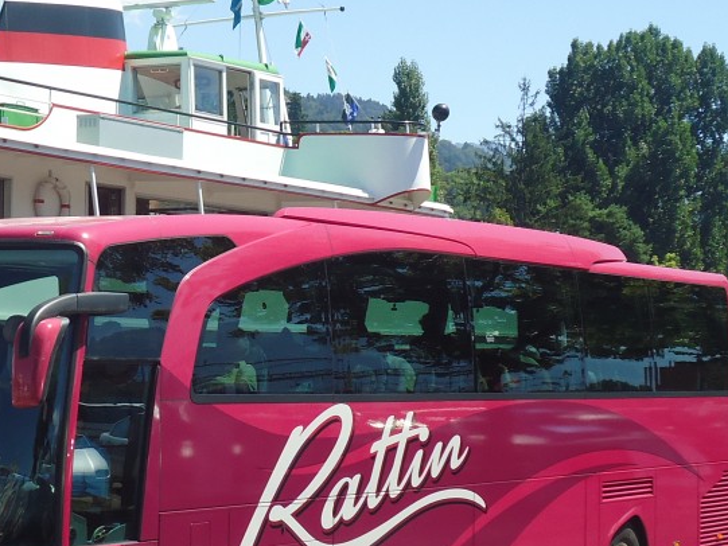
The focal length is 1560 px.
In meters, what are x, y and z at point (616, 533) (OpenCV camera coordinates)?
(2.34, 2.42, 14.74)

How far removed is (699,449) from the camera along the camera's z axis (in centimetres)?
1626

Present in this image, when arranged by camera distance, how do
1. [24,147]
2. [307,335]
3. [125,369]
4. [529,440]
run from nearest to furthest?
[125,369] → [307,335] → [529,440] → [24,147]

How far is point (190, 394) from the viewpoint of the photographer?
9330 millimetres

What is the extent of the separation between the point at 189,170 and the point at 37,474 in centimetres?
1390

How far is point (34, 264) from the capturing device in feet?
29.1

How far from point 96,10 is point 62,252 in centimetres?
1824

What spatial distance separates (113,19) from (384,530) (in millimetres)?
17304

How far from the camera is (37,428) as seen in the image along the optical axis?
8.35m

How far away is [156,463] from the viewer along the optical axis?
29.5 feet

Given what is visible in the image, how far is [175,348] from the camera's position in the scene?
922 centimetres

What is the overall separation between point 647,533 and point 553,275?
3.01m

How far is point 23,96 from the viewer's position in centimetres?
2533

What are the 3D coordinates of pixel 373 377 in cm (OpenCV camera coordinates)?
(6, 75, 1121)

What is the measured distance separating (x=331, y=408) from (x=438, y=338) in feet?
5.23

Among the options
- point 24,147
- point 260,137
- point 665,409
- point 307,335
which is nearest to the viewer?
point 307,335

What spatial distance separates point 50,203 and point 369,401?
11471mm

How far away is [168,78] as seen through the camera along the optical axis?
26597 mm

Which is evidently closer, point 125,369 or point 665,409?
point 125,369

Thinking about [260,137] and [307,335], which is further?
[260,137]

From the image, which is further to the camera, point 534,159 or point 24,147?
point 534,159

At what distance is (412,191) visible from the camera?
1036 inches

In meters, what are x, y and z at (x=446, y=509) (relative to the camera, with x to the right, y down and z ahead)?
(0.62, 1.80, 11.95)
